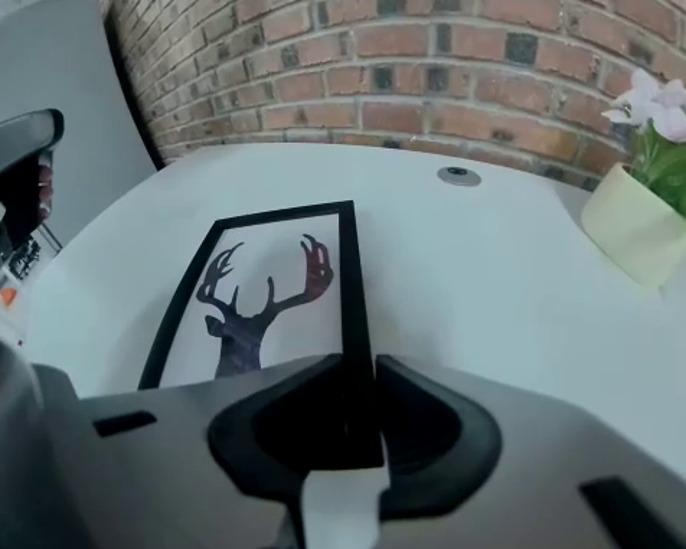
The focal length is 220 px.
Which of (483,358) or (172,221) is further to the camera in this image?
(172,221)

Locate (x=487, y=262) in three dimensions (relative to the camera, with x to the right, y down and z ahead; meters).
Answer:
(0.121, -0.007, 0.158)

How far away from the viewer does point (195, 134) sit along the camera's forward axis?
0.544 m

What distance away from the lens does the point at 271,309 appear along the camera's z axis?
0.151 metres

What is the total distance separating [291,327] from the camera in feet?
0.469

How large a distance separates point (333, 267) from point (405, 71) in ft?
1.041

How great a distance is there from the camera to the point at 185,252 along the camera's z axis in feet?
0.719

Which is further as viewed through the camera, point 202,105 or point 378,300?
point 202,105

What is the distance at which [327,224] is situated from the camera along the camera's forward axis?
197 mm

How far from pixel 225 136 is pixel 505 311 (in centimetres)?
70.9

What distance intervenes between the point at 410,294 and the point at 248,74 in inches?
21.02

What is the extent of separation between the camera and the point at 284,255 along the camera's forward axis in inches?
6.95

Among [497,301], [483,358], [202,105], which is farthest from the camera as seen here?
[202,105]

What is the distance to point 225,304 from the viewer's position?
0.510ft

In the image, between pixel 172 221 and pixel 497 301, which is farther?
pixel 172 221

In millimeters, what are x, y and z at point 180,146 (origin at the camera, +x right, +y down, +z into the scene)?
(-619, -458, 624)

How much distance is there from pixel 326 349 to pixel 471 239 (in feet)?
0.510

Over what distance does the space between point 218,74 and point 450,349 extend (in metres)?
0.672

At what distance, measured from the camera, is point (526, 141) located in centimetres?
22.1

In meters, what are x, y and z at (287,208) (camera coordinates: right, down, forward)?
(-0.066, -0.077, 0.244)

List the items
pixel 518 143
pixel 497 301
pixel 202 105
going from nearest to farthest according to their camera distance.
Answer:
1. pixel 497 301
2. pixel 518 143
3. pixel 202 105

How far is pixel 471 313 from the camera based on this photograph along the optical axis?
0.135 m

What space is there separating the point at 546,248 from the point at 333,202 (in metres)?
0.224
